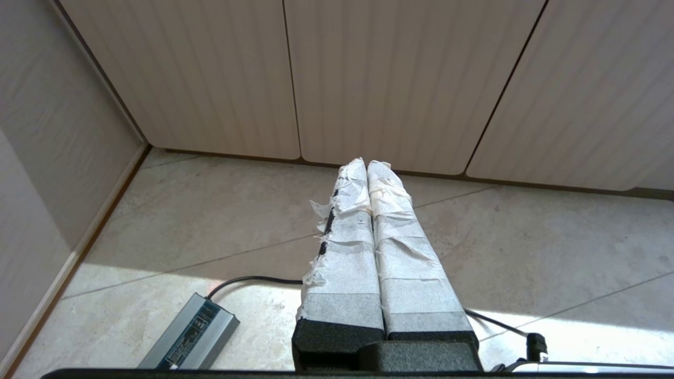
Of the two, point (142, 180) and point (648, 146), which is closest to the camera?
Point (648, 146).
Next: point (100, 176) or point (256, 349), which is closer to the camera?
Point (256, 349).
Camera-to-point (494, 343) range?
Roughly 71.1 cm.
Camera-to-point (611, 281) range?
Roughly 79.1 cm.
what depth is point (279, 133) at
Roughly 85.8 cm.
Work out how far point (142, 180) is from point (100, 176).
Roughly 11.7 cm.
